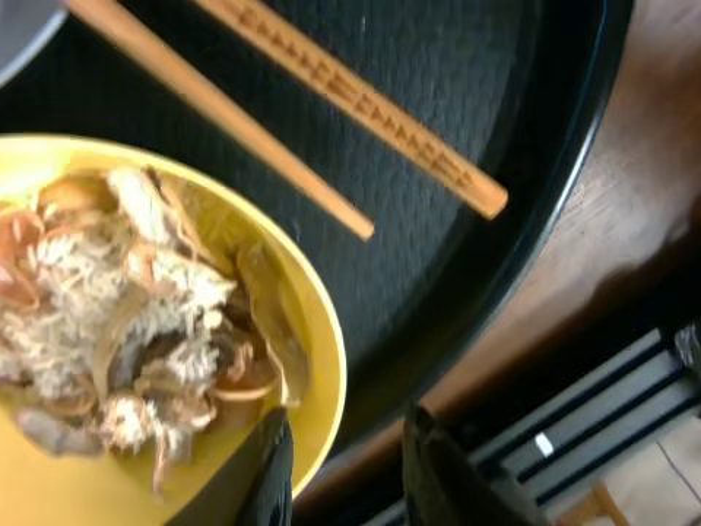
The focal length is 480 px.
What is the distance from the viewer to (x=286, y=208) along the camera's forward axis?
15.1cm

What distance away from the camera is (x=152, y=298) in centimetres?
12.8

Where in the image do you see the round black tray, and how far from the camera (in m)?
[525, 88], 0.149 m

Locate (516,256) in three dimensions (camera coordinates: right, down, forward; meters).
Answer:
(0.054, -0.002, 0.154)

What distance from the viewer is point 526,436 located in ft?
0.612

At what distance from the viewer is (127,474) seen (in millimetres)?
144

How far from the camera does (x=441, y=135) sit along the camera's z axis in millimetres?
151

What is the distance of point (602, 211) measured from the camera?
0.571ft

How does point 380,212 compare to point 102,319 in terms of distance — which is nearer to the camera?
point 102,319

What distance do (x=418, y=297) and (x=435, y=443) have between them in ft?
0.324

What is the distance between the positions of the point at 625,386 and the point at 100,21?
20.7 centimetres

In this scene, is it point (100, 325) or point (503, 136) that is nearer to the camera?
point (100, 325)

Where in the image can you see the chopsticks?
(351, 101)

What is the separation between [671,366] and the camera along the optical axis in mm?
184

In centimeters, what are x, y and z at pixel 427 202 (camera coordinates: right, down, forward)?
(2.6, -2.0, 15.9)

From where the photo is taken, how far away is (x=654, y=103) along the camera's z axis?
161 mm

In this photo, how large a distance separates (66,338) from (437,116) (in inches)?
4.98

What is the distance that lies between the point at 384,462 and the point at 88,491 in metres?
0.110

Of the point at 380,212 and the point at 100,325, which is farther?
the point at 380,212
